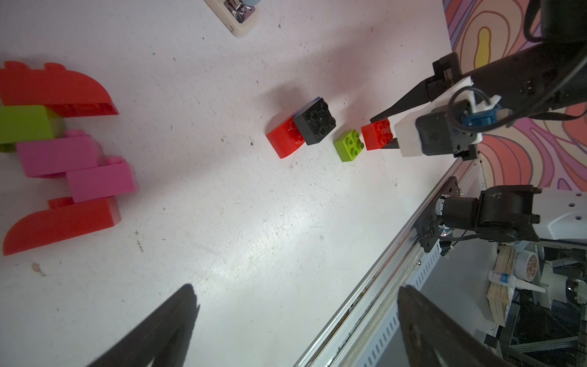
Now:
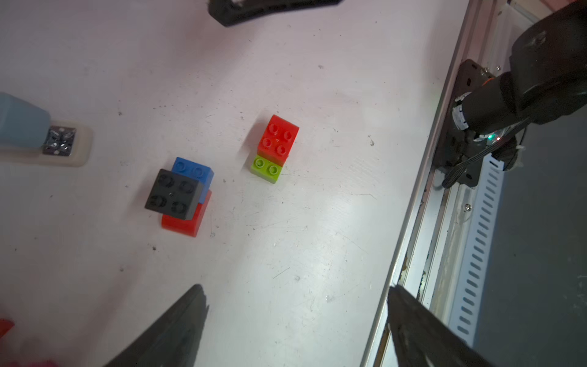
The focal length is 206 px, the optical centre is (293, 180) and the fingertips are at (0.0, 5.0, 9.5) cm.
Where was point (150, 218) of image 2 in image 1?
[260, 119]
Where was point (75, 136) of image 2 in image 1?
[251, 15]
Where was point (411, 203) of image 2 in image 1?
[394, 239]
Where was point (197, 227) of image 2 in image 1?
[288, 153]
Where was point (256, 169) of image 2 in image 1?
[345, 144]
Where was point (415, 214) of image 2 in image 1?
[393, 248]
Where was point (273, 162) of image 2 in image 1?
[357, 148]
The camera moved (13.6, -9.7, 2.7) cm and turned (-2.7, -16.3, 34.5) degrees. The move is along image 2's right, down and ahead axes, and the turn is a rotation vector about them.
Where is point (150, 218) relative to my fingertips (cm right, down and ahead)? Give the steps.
Same point in image 1: (260, 119)
Lens distortion: small
Corrected for the turn = (260, 119) rotated by (2.7, 16.3, -34.5) degrees = (284, 123)
Shift in x = 284 − 150 = 134 px
Pixels from centre = 284 − 293 = -9 px
Depth = (focal length × move right − pixels from centre × move ahead) ÷ shift = (206 × 13.6 − (-9) × 2.7) ÷ 134 = (2801.6 − (-24.3)) ÷ 134 = 2825.9 ÷ 134 = 21.1 cm
Right of the camera ≈ -14.8 cm
Down from the camera ≈ 3.6 cm
From the fingertips = (right, down, depth) − fingertips = (-14.8, 3.6, 21.1) − (0.0, 5.0, 9.5) = (-14.8, -1.4, 11.6) cm
Between the fingers? no
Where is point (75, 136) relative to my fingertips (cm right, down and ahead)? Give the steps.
Same point in image 1: (251, 15)
Lens distortion: small
Corrected for the turn = (251, 15) rotated by (2.7, 16.3, -34.5) degrees = (222, 47)
Shift in x = 222 − 75 = 147 px
Pixels from centre = 222 − 293 = -71 px
Depth = (focal length × move right − pixels from centre × move ahead) ÷ shift = (206 × 13.6 − (-71) × 2.7) ÷ 147 = (2801.6 − (-191.7)) ÷ 147 = 2993.3 ÷ 147 = 20.4 cm
Right of the camera ≈ -21.8 cm
Down from the camera ≈ -4.1 cm
From the fingertips = (right, down, depth) − fingertips = (-21.8, -4.1, 20.4) − (0.0, 5.0, 9.5) = (-21.8, -9.1, 10.9) cm
Between the fingers? no
